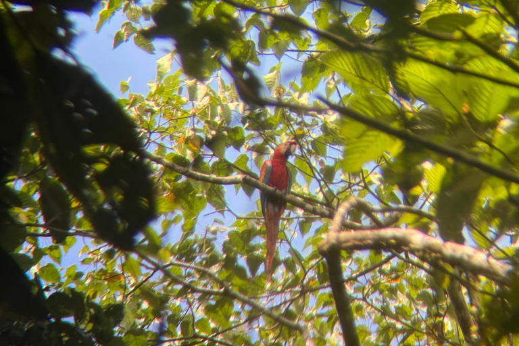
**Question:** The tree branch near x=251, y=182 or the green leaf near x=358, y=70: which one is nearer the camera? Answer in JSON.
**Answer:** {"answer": "green leaf"}

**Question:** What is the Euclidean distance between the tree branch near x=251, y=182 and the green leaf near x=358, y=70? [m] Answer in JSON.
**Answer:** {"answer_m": 1.74}

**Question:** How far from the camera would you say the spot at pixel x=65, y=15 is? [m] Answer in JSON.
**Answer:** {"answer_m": 1.98}

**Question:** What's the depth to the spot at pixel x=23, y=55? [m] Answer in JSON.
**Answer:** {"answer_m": 1.98}

